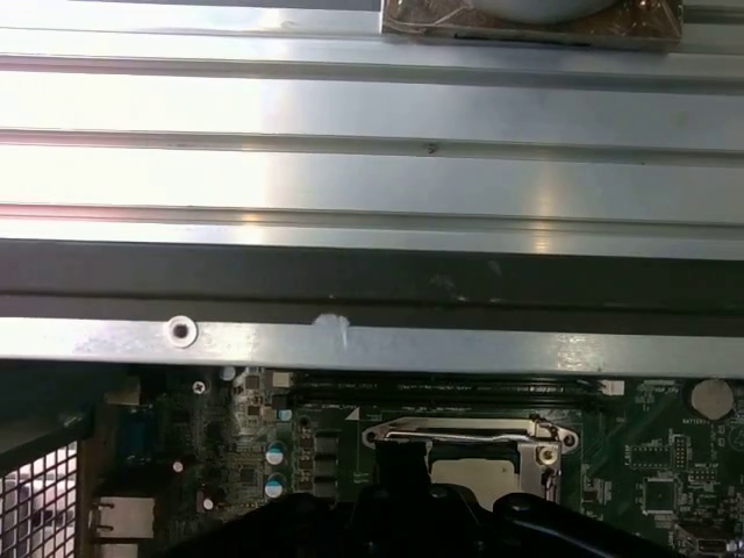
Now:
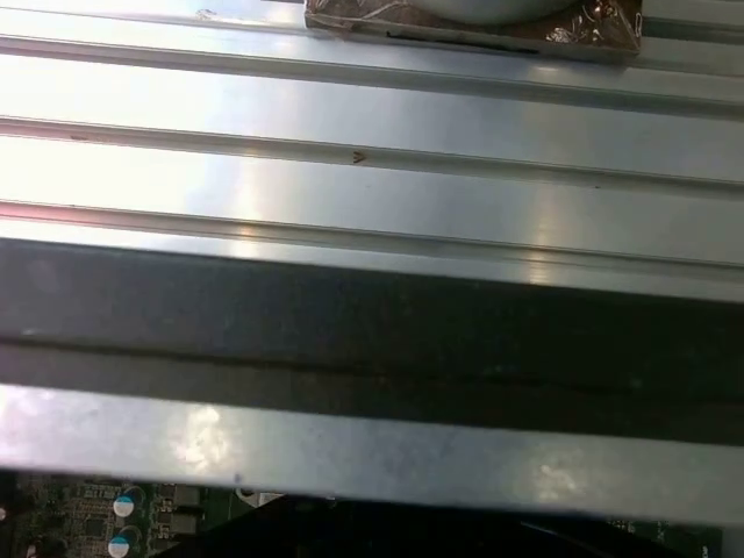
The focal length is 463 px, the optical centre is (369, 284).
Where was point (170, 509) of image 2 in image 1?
[308, 457]
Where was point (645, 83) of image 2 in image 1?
[686, 66]
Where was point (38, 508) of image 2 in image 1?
[199, 463]
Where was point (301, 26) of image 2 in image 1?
[377, 32]
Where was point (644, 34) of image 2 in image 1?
[687, 21]
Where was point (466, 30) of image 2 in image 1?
[526, 29]
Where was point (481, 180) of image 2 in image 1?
[544, 163]
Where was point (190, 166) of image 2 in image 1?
[288, 165]
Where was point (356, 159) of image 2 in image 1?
[430, 150]
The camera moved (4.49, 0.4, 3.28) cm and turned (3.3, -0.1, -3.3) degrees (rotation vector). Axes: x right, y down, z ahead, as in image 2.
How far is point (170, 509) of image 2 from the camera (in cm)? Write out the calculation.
Match in image 1: (308, 457)
Lens distortion: small
With the camera's turn undone = (308, 457) rotated by (-3.3, 0.1, 3.3) degrees = (297, 484)
Shift in x = 297 - 170 = 127 px
Pixels from centre = 297 - 369 = -72 px
Depth = (focal length * move right - pixels from centre * move ahead) / shift = (463 * 4.49 - (-72) * 3.28) / 127 = (2078.87 - (-236.16)) / 127 = 2315.03 / 127 = 18.2 cm
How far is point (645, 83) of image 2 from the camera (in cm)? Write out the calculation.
Match in image 1: (686, 66)
Lens distortion: small
With the camera's turn undone = (686, 66) rotated by (-3.3, 0.1, 3.3) degrees = (691, 115)
Shift in x = 691 - 645 = 46 px
Pixels from centre = 691 - 369 = 322 px
Depth = (focal length * move right - pixels from centre * move ahead) / shift = (463 * 4.49 - 322 * 3.28) / 46 = (2078.87 - 1056.16) / 46 = 1022.71 / 46 = 22.2 cm
